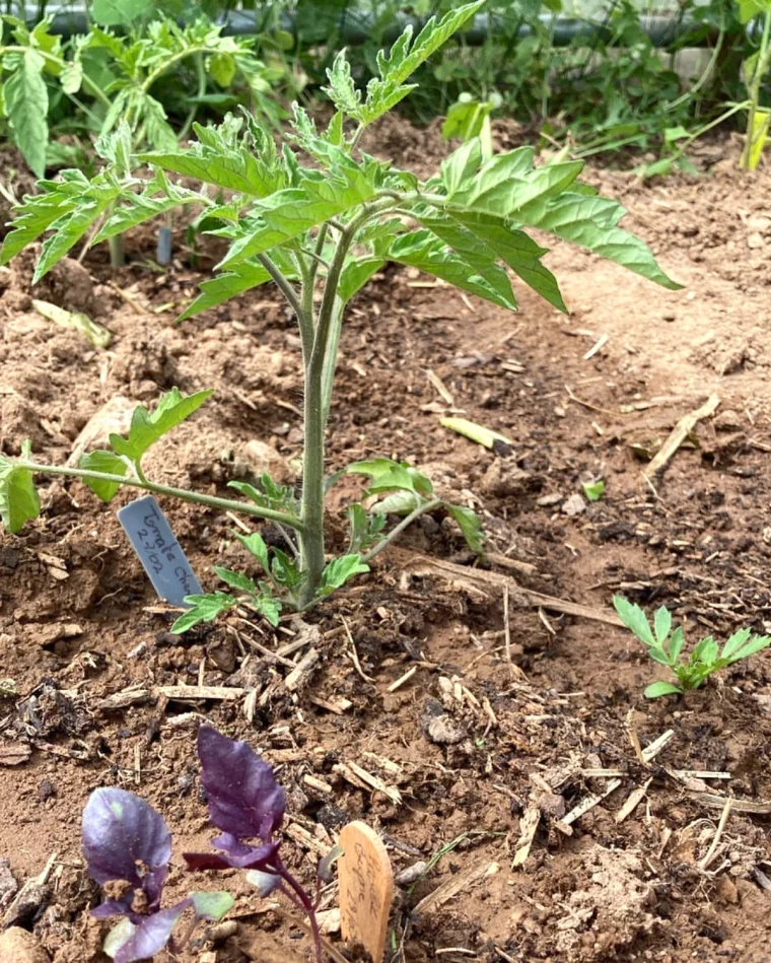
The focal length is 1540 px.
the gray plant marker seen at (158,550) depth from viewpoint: 71.0 centimeters.
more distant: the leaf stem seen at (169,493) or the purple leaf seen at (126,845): The leaf stem.
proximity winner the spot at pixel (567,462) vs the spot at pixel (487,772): The spot at pixel (487,772).
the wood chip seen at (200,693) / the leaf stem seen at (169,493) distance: 9.0 centimeters.
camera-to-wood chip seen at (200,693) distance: 67.8 centimeters.
